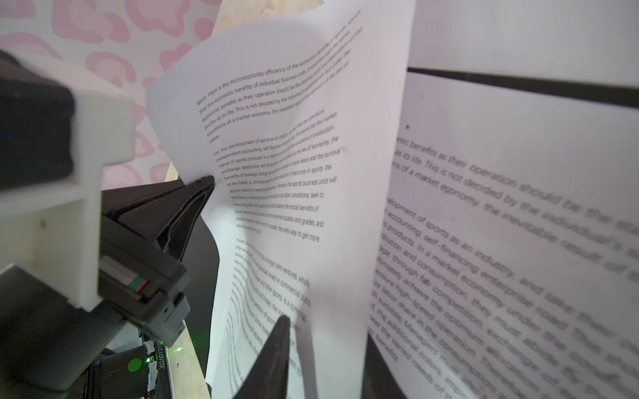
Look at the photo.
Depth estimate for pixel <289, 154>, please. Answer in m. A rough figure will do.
The camera is 0.15 m from pixel <289, 154>.
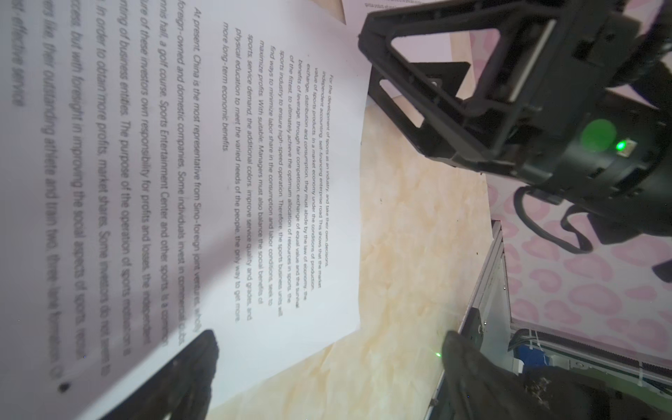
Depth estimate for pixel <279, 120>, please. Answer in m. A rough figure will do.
The camera is 0.14 m from pixel <279, 120>.
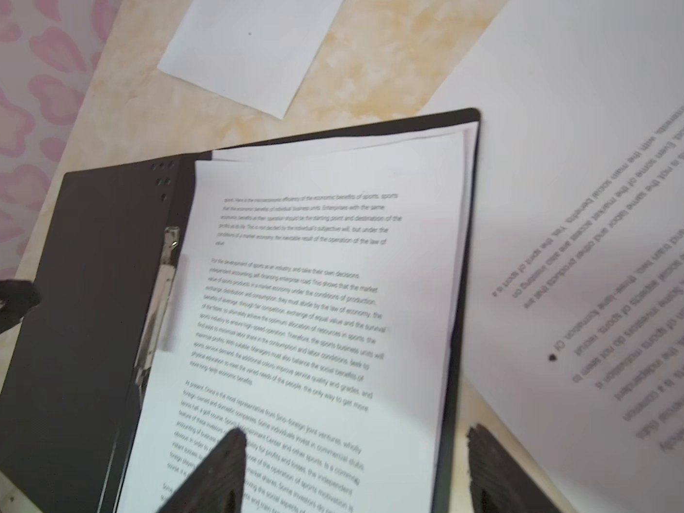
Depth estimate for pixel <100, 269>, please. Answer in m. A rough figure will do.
The camera is 0.33 m from pixel <100, 269>.
